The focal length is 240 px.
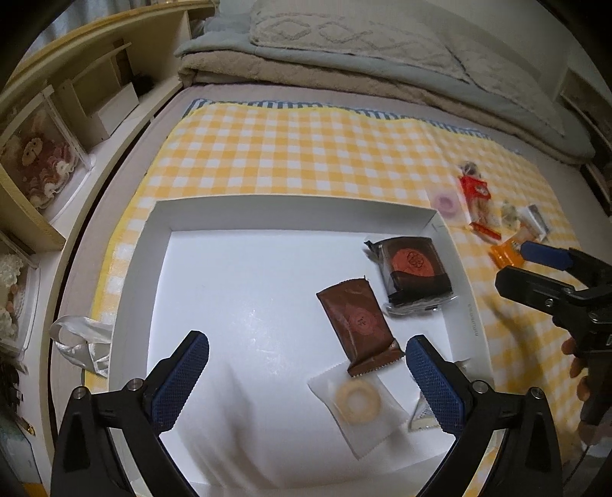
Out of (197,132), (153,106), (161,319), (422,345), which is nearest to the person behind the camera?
(422,345)

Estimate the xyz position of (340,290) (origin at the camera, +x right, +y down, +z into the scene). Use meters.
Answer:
(0.027, 0.020, 0.194)

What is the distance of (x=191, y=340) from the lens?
88 mm

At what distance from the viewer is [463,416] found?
51mm

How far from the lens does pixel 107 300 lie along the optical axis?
168mm

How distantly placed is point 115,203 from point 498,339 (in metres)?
0.490

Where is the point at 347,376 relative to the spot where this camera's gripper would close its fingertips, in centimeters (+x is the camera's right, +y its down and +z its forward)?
(3.2, 5.3, 4.2)

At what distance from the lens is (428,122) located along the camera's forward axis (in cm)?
40.0

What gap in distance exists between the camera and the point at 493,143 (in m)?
0.384

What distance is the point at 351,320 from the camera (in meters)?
0.183

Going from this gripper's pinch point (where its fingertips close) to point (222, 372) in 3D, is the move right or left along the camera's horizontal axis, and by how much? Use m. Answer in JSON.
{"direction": "left", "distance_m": 0.067}

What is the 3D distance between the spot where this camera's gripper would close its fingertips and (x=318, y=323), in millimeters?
64

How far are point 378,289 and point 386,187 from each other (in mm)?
151

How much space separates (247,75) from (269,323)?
56.3 centimetres

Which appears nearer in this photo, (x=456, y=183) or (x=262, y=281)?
(x=262, y=281)

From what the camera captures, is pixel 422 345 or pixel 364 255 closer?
pixel 422 345

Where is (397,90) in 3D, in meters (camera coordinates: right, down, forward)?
(0.237, -0.464, 0.466)

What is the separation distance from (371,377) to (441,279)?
0.352 ft

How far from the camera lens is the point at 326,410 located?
15.9 centimetres

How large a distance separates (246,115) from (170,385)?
39.8 cm

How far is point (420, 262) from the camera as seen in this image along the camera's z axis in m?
0.199

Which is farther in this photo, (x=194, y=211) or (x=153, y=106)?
(x=153, y=106)

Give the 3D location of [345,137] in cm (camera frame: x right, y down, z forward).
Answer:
(5.8, -20.3, 33.1)

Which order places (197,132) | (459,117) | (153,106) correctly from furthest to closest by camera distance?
(459,117) → (153,106) → (197,132)

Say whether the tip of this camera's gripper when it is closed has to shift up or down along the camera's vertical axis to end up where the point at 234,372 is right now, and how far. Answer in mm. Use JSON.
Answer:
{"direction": "down", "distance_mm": 49}

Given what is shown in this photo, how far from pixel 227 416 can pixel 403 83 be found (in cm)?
74.5

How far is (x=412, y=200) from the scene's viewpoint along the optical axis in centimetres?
28.4
